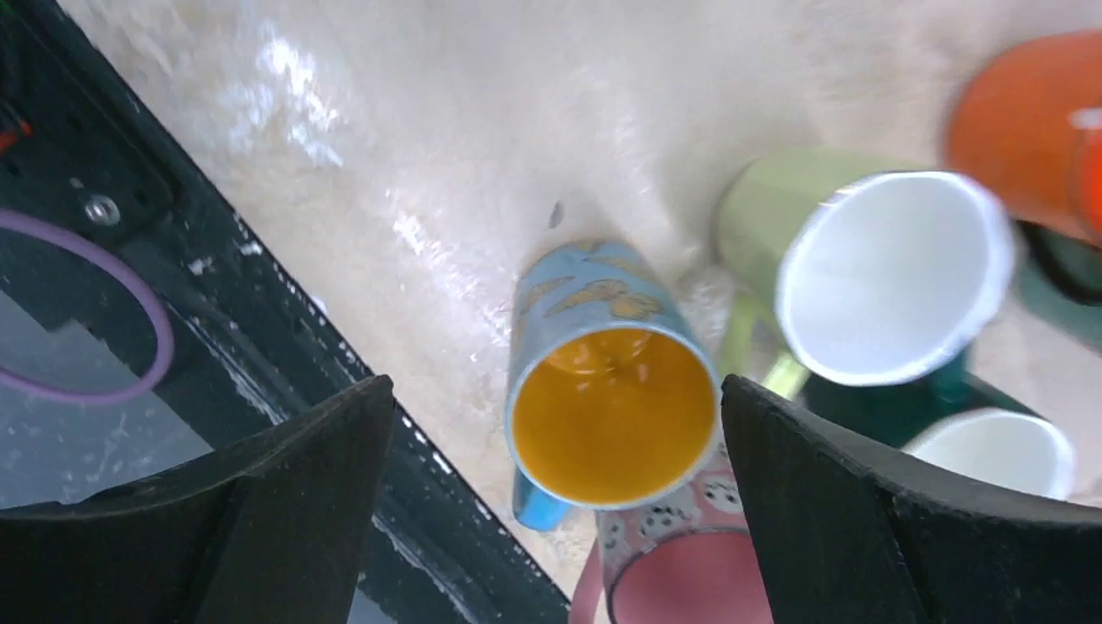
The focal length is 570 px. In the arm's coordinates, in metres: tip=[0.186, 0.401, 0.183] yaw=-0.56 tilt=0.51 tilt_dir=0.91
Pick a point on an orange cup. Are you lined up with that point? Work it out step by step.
Orange cup: pixel (1023, 146)
Spot straight below the gripper: (546, 337)
Offset right in the image ≈ 0.209 m
Offset up in the image ≈ 0.068 m
Image right, in the arm's axes = (cos(yaw), sin(yaw)) = (cos(-0.56), sin(-0.56)) = (0.847, -0.531)
Image up, in the arm's axes = (-sin(yaw), cos(yaw)) = (0.531, 0.847)
Move = offset right × image right + offset up × image up = 0.209 × (0.847, -0.531) + 0.068 × (0.531, 0.847) = (0.213, -0.053) m
Target = tip + move = (0.186, 0.401) + (0.213, -0.053) = (0.399, 0.348) m
Length of the move = √(0.213² + (-0.053)²) = 0.219 m
Lined up (within 0.02 m)? 0.219 ≥ 0.02, so no
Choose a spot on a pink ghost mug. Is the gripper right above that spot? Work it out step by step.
Pink ghost mug: pixel (671, 564)
Spot straight below the gripper: (546, 337)
Offset right in the image ≈ 0.052 m
Offset up in the image ≈ -0.100 m
Image right, in the arm's axes = (cos(yaw), sin(yaw)) = (cos(-0.56), sin(-0.56)) = (0.847, -0.531)
Image up, in the arm's axes = (-sin(yaw), cos(yaw)) = (0.531, 0.847)
Move = offset right × image right + offset up × image up = 0.052 × (0.847, -0.531) + (-0.100) × (0.531, 0.847) = (-0.009, -0.112) m
Target = tip + move = (0.186, 0.401) + (-0.009, -0.112) = (0.177, 0.289) m
Length of the move = √((-0.009)² + (-0.112)²) = 0.112 m
Lined up (within 0.02 m)? 0.112 ≥ 0.02, so no
